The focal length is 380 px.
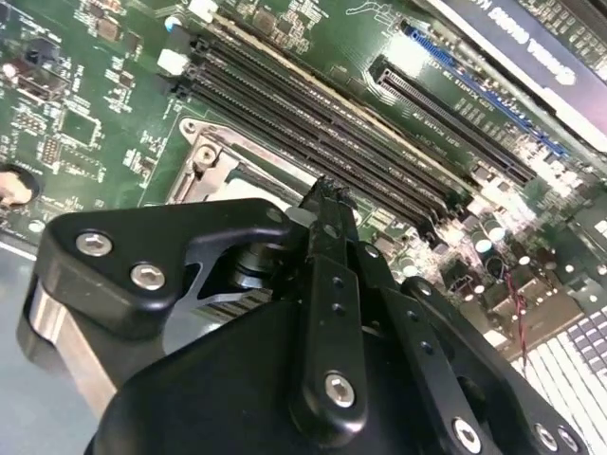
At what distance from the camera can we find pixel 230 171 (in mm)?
181

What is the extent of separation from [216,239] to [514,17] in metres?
0.09

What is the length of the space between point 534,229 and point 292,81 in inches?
5.93

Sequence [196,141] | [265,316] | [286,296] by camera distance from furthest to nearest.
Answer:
[196,141]
[286,296]
[265,316]

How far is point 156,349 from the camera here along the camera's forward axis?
0.07 meters

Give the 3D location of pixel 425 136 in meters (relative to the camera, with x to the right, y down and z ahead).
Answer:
(0.057, -0.042, 0.174)

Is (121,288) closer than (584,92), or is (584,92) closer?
(121,288)

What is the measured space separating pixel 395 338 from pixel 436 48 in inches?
4.51

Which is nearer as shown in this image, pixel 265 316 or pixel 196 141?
pixel 265 316

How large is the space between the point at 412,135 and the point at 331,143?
0.04 metres

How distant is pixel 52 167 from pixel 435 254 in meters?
0.21

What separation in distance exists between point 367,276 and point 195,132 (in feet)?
0.36

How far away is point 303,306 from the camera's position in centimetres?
8.3

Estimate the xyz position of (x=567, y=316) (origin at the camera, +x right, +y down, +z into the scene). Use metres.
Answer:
(0.138, 0.047, 0.193)

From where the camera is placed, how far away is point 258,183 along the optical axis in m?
0.18

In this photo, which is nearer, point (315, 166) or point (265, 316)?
point (265, 316)

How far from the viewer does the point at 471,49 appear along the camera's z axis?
89mm

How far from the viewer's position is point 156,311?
0.221 feet

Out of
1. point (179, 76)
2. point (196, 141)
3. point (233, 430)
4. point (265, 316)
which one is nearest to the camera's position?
point (233, 430)

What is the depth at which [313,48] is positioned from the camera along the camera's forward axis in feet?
0.50

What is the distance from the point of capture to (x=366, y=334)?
0.09 m

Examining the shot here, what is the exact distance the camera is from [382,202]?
0.19m

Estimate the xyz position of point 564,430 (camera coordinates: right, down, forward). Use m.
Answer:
(0.057, 0.045, 0.081)
